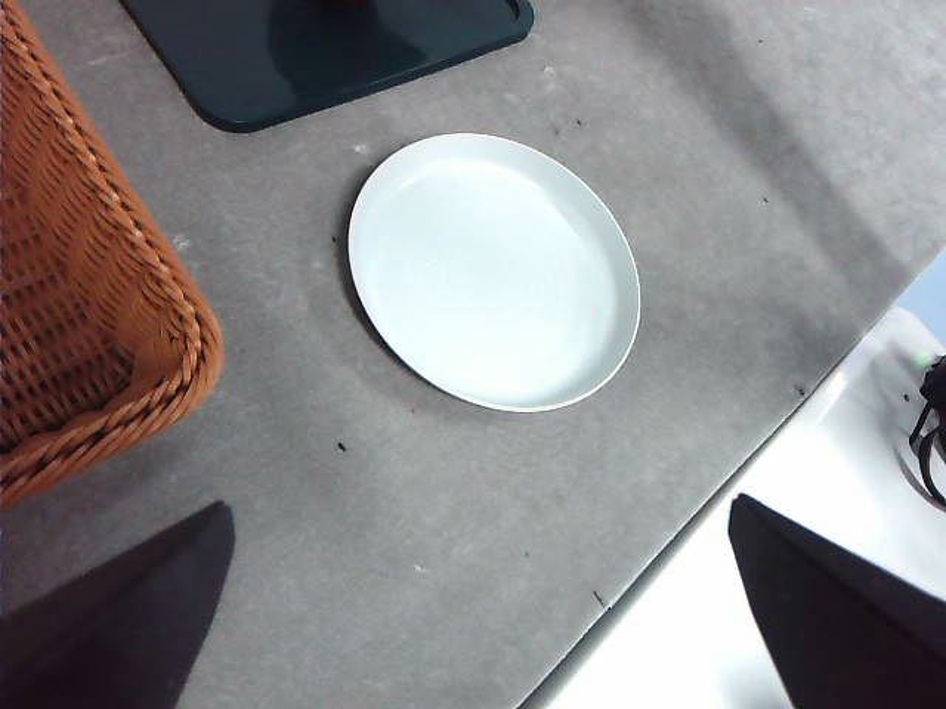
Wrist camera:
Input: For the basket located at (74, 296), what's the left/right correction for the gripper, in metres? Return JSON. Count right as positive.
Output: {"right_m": -0.194}
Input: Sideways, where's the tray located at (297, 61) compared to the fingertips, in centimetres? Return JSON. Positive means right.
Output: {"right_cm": -11.7}
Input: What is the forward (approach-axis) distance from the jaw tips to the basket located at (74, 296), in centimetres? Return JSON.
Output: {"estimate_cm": 20.2}
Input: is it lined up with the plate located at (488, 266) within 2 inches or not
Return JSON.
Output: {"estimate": true}
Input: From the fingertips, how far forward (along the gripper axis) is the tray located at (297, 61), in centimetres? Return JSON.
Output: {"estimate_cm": 35.3}
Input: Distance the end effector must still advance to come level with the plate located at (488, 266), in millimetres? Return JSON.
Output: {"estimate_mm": 305}
